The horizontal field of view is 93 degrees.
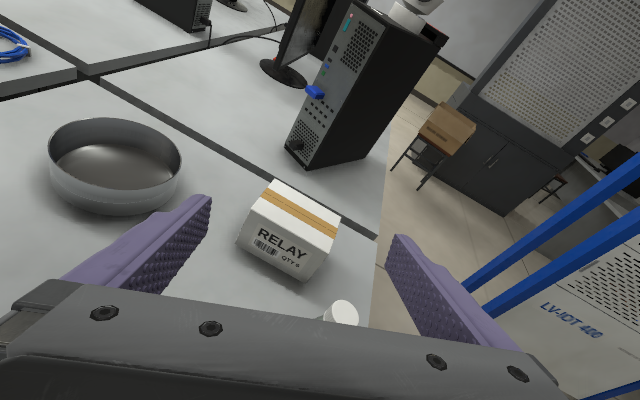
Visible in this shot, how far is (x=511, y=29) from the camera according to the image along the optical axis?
186.47 inches

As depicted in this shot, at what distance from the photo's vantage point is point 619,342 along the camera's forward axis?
140.1cm

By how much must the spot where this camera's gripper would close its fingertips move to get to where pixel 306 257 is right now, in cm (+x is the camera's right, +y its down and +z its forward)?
(-1.1, 7.2, 30.2)

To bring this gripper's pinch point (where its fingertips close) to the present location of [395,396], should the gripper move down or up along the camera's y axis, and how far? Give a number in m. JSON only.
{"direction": "down", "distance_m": 0.017}

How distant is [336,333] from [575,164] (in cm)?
621.6

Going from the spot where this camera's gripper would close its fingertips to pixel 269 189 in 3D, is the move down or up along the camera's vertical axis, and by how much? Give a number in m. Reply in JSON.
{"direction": "up", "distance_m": 0.038}

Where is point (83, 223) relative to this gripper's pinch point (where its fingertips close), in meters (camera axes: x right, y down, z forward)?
(-0.318, 0.012, 0.237)

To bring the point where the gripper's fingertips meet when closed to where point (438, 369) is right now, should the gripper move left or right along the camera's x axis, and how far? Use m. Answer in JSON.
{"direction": "right", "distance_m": 0.037}

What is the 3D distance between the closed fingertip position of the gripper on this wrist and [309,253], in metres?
0.30

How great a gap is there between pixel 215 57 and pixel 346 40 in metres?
0.58

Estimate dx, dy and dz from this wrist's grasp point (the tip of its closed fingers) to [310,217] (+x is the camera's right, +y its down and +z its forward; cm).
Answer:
(-0.5, 0.9, 32.5)

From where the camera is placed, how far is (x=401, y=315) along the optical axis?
1.63 meters

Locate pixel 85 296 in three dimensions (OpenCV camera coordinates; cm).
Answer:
(-4.9, 2.0, 6.3)

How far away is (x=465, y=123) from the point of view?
2.64m

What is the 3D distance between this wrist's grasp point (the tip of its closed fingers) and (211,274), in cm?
32.4

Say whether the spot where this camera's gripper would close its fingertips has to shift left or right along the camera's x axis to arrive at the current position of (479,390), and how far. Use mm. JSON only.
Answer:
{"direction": "right", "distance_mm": 44}

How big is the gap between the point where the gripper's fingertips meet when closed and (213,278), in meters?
0.32

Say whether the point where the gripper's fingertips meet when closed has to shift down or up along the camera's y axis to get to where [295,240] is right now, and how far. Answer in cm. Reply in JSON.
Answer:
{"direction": "down", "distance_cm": 4.3}

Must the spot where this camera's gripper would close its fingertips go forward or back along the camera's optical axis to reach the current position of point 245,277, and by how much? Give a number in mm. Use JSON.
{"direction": "forward", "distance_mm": 294}

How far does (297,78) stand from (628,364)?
2.04 meters
